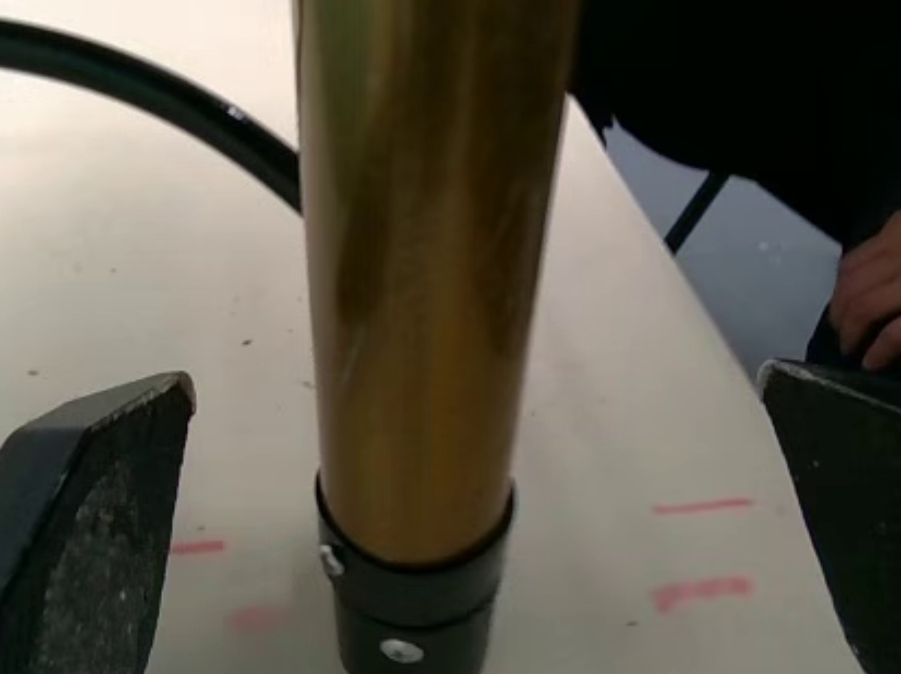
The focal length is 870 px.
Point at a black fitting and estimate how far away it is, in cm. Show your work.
Location: (413, 622)
Edge pixels: (335, 590), (494, 599)
Size in pixels = sqrt((494 - 335)^2 + (599 - 590)^2) = 159 px
Real size ≈ 2.4 cm
Depth = focal length * real size / size in pixels = 870 * 2.4 / 159 = 13.1 cm
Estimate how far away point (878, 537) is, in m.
0.080
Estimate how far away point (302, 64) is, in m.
0.085
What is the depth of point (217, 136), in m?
0.136
